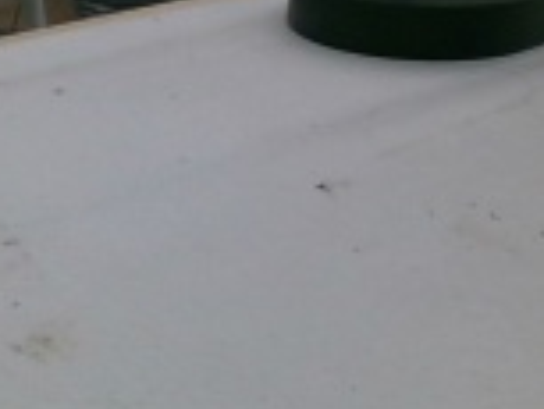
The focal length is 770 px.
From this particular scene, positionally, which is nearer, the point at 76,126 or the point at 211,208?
the point at 211,208

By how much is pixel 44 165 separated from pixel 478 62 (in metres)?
0.268

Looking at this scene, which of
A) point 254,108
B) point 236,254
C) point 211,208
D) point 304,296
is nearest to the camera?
point 304,296

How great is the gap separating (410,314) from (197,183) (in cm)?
10.9

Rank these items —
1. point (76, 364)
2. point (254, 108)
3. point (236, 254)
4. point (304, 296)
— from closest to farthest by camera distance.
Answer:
point (76, 364)
point (304, 296)
point (236, 254)
point (254, 108)

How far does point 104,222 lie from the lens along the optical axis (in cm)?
27.4

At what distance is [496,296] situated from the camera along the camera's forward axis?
249mm

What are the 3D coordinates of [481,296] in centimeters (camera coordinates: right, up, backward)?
(6.2, -2.8, -24.8)

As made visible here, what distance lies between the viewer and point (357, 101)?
40.8 cm

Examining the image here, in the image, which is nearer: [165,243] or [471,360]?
[471,360]

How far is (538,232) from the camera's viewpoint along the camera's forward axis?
287 millimetres

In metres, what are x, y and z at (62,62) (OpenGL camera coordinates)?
(-0.126, 0.085, -0.446)

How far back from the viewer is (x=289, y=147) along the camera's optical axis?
1.143 ft

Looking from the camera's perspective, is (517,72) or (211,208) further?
(517,72)

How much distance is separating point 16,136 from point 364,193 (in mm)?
159

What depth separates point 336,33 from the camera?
1.494 feet

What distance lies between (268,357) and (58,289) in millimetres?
70

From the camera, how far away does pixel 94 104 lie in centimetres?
38.8

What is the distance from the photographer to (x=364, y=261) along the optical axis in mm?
262

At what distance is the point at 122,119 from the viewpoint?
368mm

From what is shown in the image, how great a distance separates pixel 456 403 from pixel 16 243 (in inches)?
5.84

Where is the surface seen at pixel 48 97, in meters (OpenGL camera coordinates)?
(-0.118, 0.056, -0.392)

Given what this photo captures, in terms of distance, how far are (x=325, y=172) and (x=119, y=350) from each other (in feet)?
0.466
